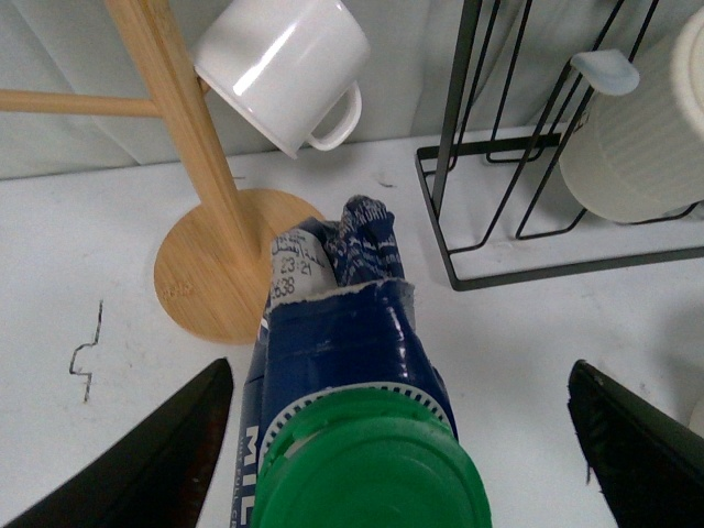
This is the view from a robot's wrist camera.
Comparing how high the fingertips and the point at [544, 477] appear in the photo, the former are higher.
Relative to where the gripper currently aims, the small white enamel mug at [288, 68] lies 3.6 cm left and 5.0 cm up.
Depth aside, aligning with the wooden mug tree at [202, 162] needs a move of 8.2 cm left and 0.7 cm up.
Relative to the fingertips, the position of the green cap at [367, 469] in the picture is lower.
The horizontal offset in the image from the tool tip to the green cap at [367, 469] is 0.7 cm left.
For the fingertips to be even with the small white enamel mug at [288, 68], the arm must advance 13.4 cm.
